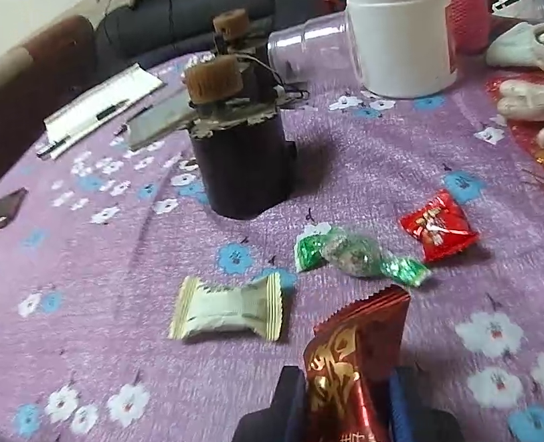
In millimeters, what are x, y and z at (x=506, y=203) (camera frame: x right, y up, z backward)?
(113, 11, -178)

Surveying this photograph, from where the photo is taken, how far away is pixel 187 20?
4.411ft

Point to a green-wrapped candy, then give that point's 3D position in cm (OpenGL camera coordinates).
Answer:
(360, 258), at (4.1, -1.8, -18.8)

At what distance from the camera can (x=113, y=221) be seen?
1.024ft

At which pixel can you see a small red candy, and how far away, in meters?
[437,228], 0.182 meters

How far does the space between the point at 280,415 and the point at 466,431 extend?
8.1cm

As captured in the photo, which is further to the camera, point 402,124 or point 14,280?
point 14,280

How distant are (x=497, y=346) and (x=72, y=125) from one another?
616 millimetres

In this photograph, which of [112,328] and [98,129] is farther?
[98,129]

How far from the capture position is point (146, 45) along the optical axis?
1432mm

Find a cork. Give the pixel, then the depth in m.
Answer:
(214,82), 0.235 m

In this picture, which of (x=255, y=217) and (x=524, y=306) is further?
(x=255, y=217)

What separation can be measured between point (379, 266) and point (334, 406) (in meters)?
0.092

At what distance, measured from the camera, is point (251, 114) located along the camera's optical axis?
0.791 ft

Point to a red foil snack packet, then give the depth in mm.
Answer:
(350,402), 105 mm

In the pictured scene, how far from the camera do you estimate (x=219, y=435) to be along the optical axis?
157mm

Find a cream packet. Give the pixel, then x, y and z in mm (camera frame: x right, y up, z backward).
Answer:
[230,312], at (-20, -42, -186)

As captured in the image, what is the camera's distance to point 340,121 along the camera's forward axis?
0.273 metres

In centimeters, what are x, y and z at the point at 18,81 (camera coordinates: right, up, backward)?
(-101.1, 56.2, -132.4)

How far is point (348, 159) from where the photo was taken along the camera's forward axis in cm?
25.7

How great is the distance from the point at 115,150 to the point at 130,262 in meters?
0.222

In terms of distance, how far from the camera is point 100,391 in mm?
194

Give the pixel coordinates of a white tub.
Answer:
(401, 31)
